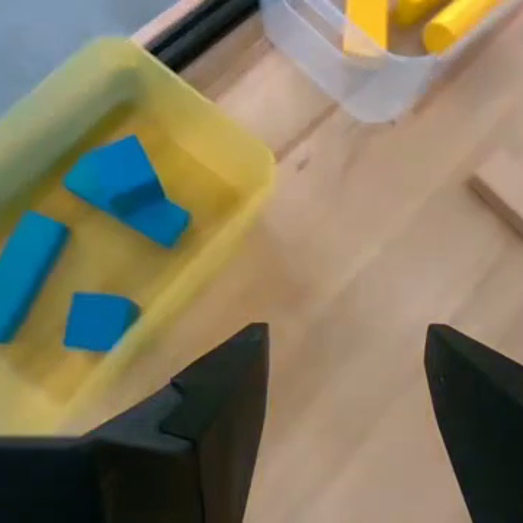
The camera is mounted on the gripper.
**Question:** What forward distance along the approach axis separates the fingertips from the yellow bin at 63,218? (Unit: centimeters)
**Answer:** Approx. 18.4 centimetres.

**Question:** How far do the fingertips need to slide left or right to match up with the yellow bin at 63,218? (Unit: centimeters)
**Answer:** 16.5 centimetres left to line up with the yellow bin at 63,218.

